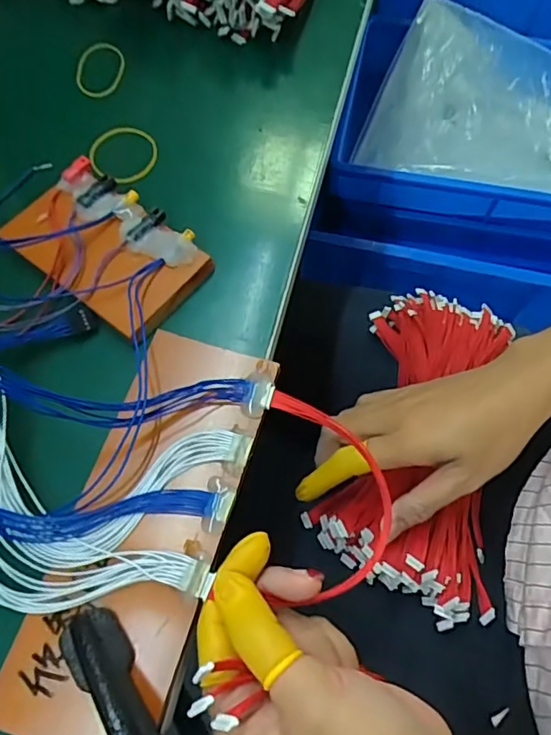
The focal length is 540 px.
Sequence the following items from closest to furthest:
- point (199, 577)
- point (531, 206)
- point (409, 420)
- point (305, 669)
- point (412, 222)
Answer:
point (305, 669), point (199, 577), point (409, 420), point (531, 206), point (412, 222)

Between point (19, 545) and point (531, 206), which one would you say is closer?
point (19, 545)

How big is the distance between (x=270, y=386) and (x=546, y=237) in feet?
1.940

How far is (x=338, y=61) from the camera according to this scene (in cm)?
43.6

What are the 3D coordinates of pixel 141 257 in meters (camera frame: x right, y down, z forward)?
(-0.082, -0.067, 0.327)

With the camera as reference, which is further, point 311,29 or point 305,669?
point 311,29

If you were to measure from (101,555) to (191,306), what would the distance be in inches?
5.79

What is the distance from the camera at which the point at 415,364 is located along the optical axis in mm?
447

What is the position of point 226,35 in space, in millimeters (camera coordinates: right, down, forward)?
(-38, -260, 422)

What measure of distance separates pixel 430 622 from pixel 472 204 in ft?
1.734

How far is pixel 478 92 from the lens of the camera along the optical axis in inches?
28.46

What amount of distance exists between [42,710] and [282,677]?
107 millimetres

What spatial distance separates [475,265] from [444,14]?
35.5cm

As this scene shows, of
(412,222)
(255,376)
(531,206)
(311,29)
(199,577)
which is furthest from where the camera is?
(412,222)

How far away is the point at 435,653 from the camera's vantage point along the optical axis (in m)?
0.346

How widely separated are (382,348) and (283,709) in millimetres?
304

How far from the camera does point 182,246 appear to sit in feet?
1.063

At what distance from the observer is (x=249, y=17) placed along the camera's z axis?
0.408 m

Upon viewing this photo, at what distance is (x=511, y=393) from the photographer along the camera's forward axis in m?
0.335

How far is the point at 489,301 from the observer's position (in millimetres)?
709

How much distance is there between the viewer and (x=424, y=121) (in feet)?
2.363

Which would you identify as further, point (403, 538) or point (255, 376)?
point (403, 538)

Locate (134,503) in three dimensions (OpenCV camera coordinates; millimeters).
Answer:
(-69, 66, 264)
